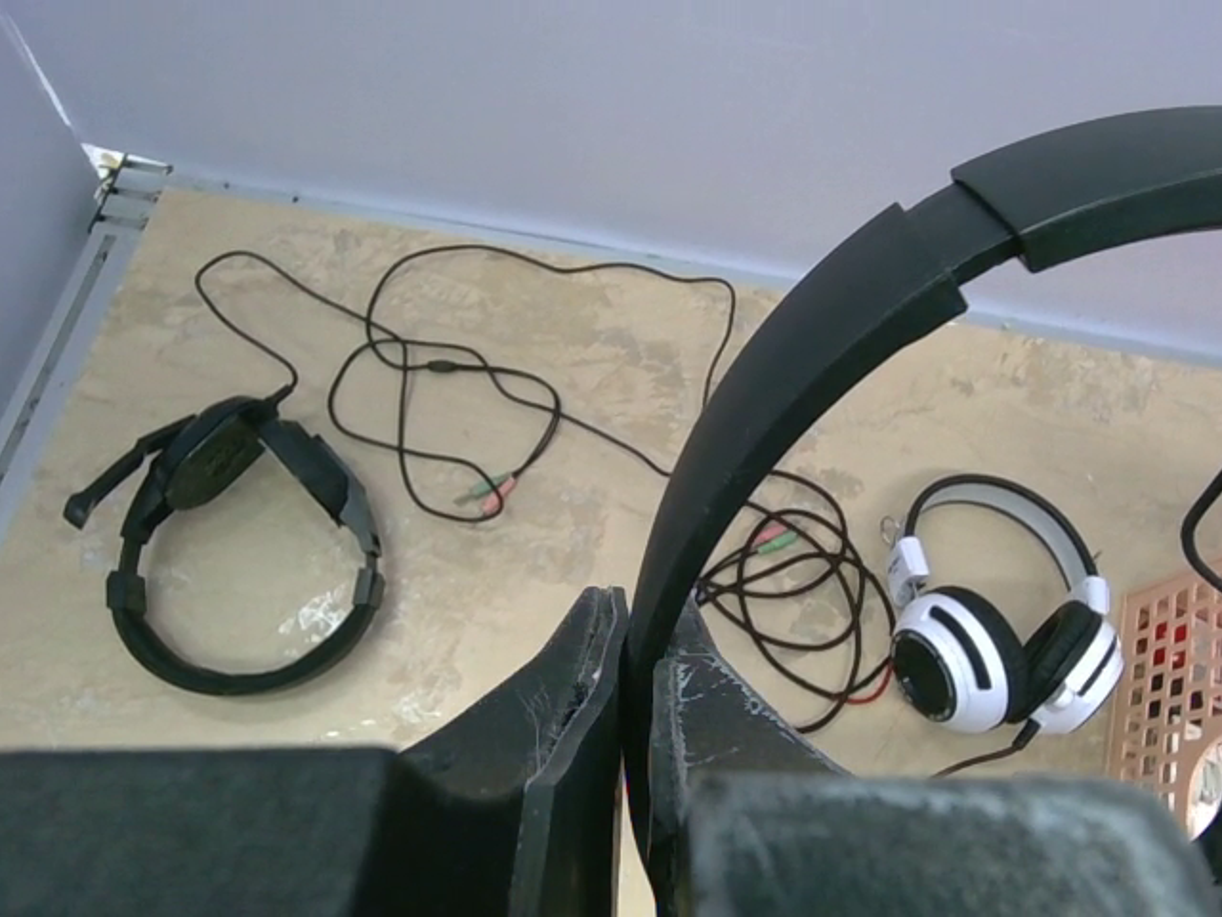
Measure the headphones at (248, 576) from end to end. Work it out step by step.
Real size ≈ 18.9 cm
Edges: (176, 420), (297, 682)
Apparent size = √((297 − 176)² + (682 − 420)²) = 289 px
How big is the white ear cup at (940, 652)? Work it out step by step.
Real size ≈ 9.3 cm
Edges: (913, 602), (982, 730)
Apparent size = √((982 − 913)² + (730 − 602)²) = 145 px
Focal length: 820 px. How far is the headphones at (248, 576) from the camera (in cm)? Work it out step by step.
Distance from the camera = focal length × real size / apparent size = 820 × 18.9 / 289 = 53.6 cm
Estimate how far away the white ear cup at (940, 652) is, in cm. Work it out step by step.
Distance from the camera = focal length × real size / apparent size = 820 × 9.3 / 145 = 52.6 cm
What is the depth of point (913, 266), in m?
0.081
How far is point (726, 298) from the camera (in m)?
0.731
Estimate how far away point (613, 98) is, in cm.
60.1
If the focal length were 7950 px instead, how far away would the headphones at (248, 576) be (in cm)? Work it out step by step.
Distance from the camera = focal length × real size / apparent size = 7950 × 18.9 / 289 = 519.9 cm
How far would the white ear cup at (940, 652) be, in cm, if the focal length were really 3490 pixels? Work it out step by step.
Distance from the camera = focal length × real size / apparent size = 3490 × 9.3 / 145 = 223.8 cm
